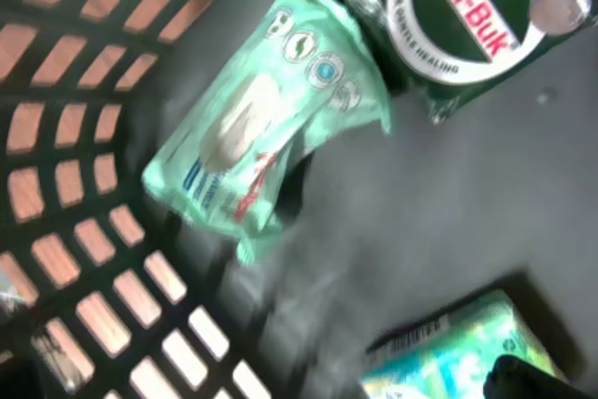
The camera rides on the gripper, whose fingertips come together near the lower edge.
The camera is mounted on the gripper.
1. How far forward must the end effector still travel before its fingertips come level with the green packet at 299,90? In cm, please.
10.1 centimetres
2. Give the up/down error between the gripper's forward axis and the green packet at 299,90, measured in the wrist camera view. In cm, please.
4.1 centimetres up
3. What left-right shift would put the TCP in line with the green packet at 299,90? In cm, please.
1.5 centimetres right
